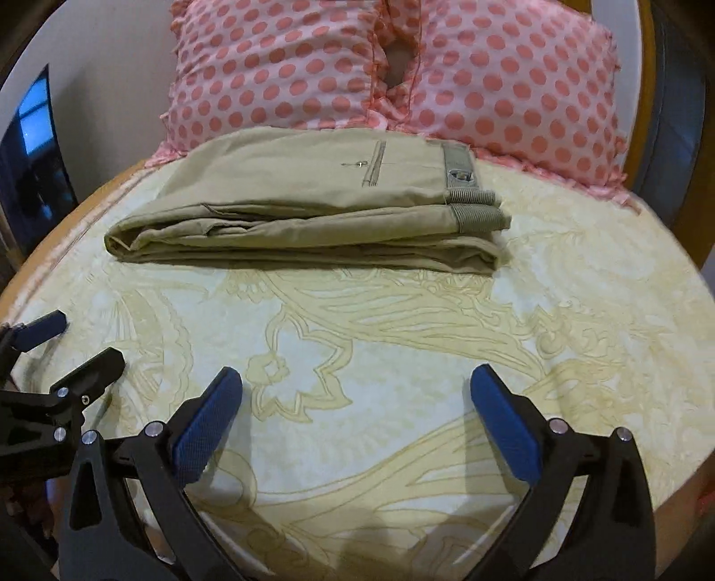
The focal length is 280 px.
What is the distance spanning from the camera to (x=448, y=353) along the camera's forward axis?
0.119 m

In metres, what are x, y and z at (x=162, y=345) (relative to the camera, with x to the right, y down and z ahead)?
(-0.107, 0.028, 0.123)

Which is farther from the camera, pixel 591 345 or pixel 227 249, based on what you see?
pixel 227 249

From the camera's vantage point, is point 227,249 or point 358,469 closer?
point 358,469

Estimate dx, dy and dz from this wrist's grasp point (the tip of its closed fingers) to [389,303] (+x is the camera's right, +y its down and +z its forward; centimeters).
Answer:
(1.5, -3.2, 1.4)

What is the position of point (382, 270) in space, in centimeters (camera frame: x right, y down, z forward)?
(1.4, -1.4, 16.1)

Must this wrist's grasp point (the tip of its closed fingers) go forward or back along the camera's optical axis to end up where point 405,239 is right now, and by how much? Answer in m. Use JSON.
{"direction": "forward", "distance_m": 0.028}

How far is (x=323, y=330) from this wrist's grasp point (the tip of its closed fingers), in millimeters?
26

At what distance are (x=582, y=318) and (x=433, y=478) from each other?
0.130 meters

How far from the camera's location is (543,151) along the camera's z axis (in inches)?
11.81

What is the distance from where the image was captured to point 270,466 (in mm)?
84

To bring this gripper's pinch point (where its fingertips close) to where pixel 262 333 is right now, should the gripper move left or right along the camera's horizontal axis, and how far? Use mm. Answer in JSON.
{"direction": "left", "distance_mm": 48}

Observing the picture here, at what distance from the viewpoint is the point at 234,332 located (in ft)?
0.428

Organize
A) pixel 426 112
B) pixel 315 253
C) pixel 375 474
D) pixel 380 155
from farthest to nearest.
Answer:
pixel 426 112, pixel 380 155, pixel 315 253, pixel 375 474

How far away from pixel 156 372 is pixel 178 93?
538 mm

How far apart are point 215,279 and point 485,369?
15.7 cm

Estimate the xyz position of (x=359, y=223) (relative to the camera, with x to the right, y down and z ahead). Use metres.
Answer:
(0.001, -0.039, 0.149)

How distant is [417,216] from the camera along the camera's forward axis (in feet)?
0.480

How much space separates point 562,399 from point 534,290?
0.072 metres

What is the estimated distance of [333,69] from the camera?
1.048 ft

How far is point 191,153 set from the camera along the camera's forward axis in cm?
25.8

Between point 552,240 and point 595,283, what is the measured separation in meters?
0.053

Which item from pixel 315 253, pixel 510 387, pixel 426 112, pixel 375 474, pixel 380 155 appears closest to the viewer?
pixel 375 474

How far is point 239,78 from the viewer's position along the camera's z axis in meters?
0.323

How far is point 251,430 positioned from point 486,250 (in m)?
0.151

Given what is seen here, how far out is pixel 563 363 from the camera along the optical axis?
0.356 ft

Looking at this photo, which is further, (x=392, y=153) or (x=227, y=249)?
(x=392, y=153)
